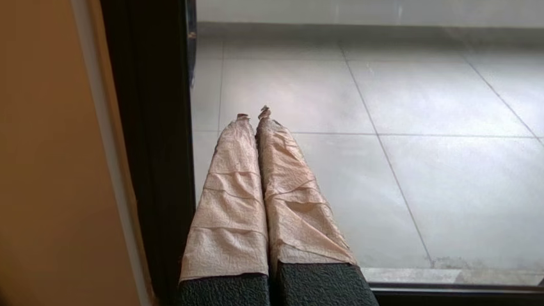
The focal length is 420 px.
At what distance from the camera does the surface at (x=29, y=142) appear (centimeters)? About 37.8 cm.
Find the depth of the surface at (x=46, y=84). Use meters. 0.350 m from the camera.
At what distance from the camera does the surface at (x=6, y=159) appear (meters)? I'd estimate 0.381 m.
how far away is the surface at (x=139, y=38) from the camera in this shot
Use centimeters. 43.3 cm, roughly.
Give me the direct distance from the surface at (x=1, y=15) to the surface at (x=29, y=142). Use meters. They're about 0.127 m apart.
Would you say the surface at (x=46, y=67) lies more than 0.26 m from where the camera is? yes
